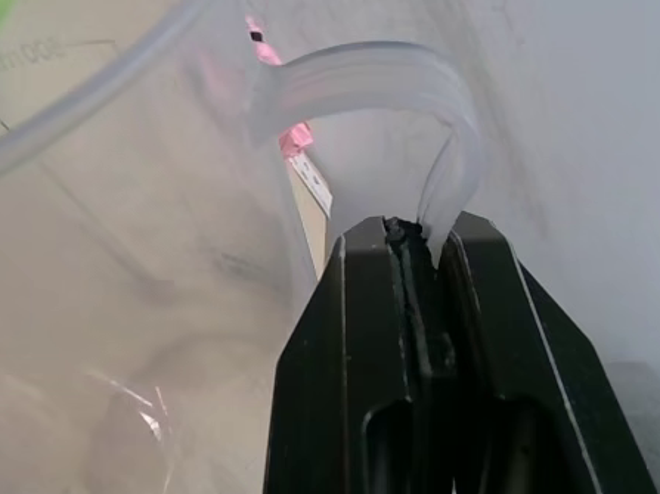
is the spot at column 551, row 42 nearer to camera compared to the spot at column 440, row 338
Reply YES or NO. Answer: NO.
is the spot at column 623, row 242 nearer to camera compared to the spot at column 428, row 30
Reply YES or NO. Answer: NO.
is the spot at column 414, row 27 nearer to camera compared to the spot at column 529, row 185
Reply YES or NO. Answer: YES.
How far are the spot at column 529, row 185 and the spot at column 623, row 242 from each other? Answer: 16.8 centimetres.
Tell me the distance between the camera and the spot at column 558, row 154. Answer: 72.9 centimetres.
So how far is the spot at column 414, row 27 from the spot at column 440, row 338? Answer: 65.8 centimetres.
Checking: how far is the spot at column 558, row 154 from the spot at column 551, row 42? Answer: 15.1 centimetres.
